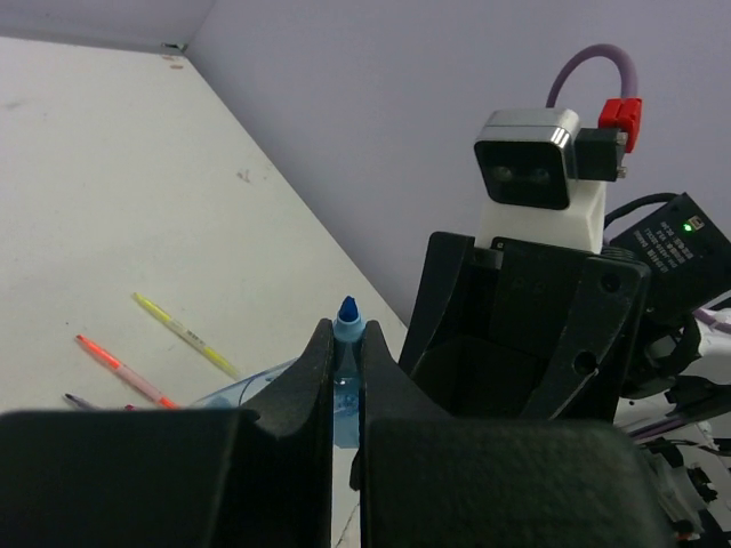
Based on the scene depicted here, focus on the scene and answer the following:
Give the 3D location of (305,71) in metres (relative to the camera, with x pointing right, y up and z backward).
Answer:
(-0.116, 0.357, -0.768)

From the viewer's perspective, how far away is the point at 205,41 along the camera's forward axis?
818mm

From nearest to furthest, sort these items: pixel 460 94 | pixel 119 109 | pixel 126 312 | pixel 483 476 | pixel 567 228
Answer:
pixel 483 476 < pixel 567 228 < pixel 126 312 < pixel 119 109 < pixel 460 94

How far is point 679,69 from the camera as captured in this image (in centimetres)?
57.6

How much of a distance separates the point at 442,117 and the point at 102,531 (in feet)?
2.444

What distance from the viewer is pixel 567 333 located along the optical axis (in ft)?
0.563

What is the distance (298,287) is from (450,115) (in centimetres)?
36.0

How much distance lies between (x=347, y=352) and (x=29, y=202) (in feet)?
1.510

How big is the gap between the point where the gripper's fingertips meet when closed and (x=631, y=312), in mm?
108

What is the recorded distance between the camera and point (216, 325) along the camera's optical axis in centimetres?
51.6

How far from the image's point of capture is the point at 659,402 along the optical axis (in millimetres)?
465

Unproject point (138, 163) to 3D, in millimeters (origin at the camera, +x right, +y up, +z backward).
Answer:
(-301, 146, -568)

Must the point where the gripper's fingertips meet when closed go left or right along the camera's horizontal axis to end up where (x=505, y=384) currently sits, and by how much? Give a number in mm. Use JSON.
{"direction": "right", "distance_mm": 70}

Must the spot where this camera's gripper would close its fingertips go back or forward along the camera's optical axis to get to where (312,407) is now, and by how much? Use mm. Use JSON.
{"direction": "back", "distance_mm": 64}

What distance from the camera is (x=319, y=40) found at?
0.742m

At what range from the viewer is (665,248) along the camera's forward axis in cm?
22.6

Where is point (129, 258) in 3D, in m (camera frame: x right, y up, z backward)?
(-0.266, 0.021, -0.484)

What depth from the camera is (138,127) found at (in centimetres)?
60.4

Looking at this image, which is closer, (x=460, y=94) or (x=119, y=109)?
(x=119, y=109)

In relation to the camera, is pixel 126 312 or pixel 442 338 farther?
pixel 126 312

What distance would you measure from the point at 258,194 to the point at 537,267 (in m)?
0.593

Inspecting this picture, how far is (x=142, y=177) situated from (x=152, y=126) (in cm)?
11.3

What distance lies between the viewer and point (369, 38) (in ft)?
2.338

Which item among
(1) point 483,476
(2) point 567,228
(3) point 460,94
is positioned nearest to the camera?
(1) point 483,476

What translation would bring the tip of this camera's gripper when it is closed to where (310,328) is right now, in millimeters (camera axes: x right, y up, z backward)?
(-80, -47, -480)

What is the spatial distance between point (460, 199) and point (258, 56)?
0.442 m
